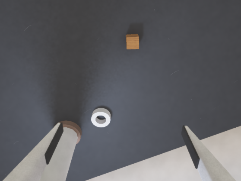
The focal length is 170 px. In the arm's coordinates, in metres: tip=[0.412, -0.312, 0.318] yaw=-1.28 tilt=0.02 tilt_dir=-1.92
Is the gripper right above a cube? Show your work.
Cube: at (132, 41)
Going straight down, the gripper lands at: (121, 38)
Gap right in the picture: about 0.026 m
Gap up in the picture: about 0.000 m
Picture right, in the arm's axes = (cos(yaw), sin(yaw)) = (cos(-1.28), sin(-1.28)) = (0.287, -0.958)
Picture up, in the arm's axes = (-sin(yaw), cos(yaw)) = (0.958, 0.287)
Move = gap right * picture right + gap up * picture up = 0.026 * (0.287, -0.958) + 0.000 * (0.958, 0.287) = (0.007, -0.025) m
Goal = tip + move = (0.412, -0.312) + (0.007, -0.025) = (0.419, -0.337) m
Length of the move = sqrt(0.007^2 + (-0.025)^2) = 0.026 m
Lined up (within 0.02 m)? 0.026 >= 0.02, so no
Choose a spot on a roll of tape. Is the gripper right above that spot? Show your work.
Roll of tape: at (99, 121)
Going straight down, the gripper lands at: (121, 38)
Gap right in the picture: about -0.065 m
Gap up in the picture: about -0.251 m
Picture right, in the arm's axes = (cos(yaw), sin(yaw)) = (cos(-1.28), sin(-1.28)) = (0.287, -0.958)
Picture up, in the arm's axes = (-sin(yaw), cos(yaw)) = (0.958, 0.287)
Move = gap right * picture right + gap up * picture up = -0.065 * (0.287, -0.958) + (-0.251) * (0.958, 0.287) = (-0.259, -0.010) m
Goal = tip + move = (0.412, -0.312) + (-0.259, -0.010) = (0.153, -0.322) m
Length of the move = sqrt((-0.259)^2 + (-0.010)^2) = 0.259 m
Lined up (within 0.02 m)? 0.259 >= 0.02, so no
